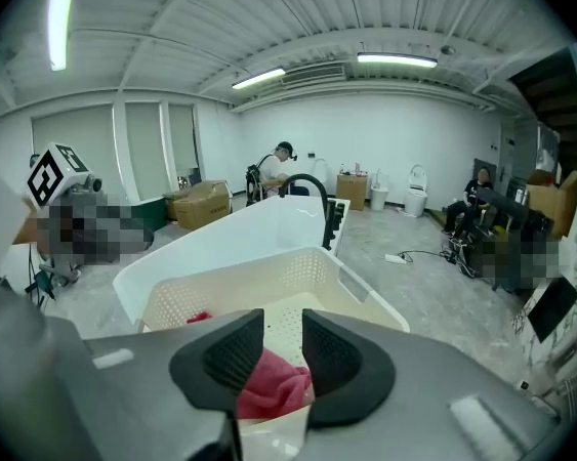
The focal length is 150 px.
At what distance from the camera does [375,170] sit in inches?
135.87

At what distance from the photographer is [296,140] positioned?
3.96 metres

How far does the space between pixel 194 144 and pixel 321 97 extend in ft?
11.46

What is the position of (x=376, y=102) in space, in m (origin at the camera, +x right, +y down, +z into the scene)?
(2.074, -2.949, 2.768)

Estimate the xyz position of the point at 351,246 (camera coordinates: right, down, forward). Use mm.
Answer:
(776, 195, 1855)

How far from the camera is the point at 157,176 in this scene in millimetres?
2731

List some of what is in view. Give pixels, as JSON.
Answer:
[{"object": "towel", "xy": [269, 387]}]

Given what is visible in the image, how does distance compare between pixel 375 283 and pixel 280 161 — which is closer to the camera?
pixel 375 283

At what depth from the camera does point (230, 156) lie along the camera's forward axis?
4374mm

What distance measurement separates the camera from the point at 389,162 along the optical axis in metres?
3.22

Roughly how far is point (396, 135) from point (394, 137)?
70 mm

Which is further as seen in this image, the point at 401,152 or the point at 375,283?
the point at 401,152

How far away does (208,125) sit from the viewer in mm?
3450

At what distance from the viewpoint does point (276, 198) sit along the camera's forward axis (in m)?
1.54

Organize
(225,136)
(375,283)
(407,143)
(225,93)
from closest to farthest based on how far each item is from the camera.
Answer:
(375,283) → (407,143) → (225,93) → (225,136)

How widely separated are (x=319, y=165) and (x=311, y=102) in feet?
5.54

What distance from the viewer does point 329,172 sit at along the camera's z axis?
3.97m

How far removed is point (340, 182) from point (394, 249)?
1.88 m
